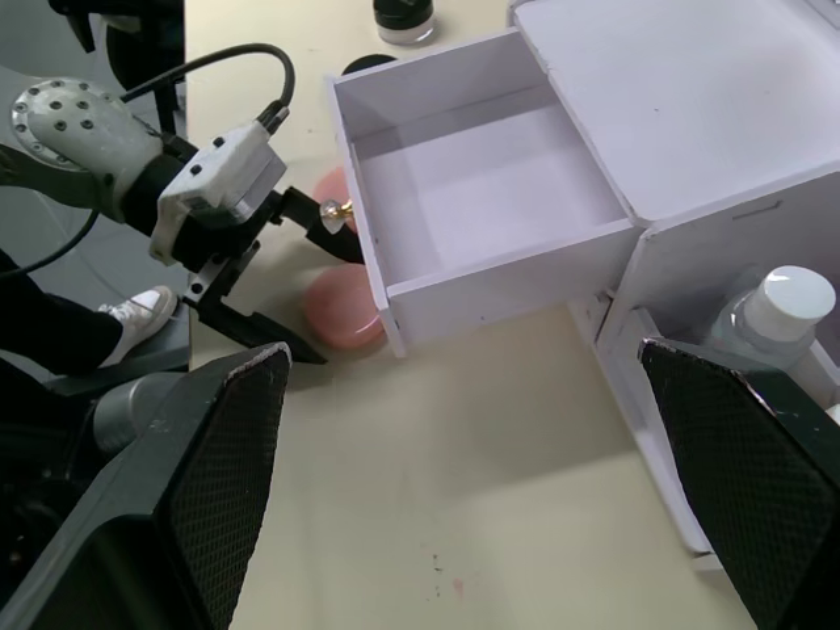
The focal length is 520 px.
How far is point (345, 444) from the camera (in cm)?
28.8
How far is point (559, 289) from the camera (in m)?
0.226
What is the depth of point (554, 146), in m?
0.275
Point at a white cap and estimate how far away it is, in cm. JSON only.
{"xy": [794, 295], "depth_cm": 18.0}
